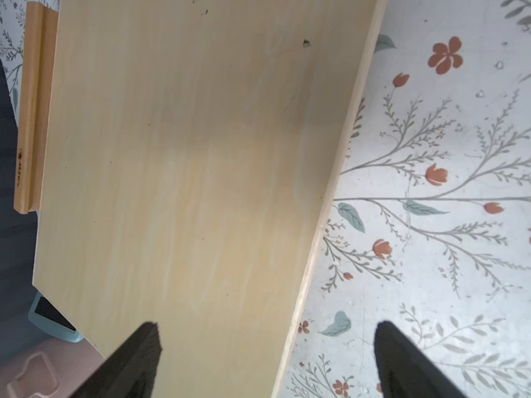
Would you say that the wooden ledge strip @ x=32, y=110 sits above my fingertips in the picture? Yes.
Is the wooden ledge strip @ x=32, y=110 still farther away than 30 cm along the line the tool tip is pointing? no
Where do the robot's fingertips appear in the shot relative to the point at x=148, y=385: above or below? In the shot, the robot's fingertips are above the point at x=148, y=385.
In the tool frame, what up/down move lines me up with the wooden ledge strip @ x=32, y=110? The TCP, moving up or down in the end effector's frame to center on the wooden ledge strip @ x=32, y=110, needs to go 2.8 cm up.
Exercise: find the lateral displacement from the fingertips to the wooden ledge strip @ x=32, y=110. The horizontal offset in the image from the tool tip to the wooden ledge strip @ x=32, y=110 is 22.8 cm to the left.
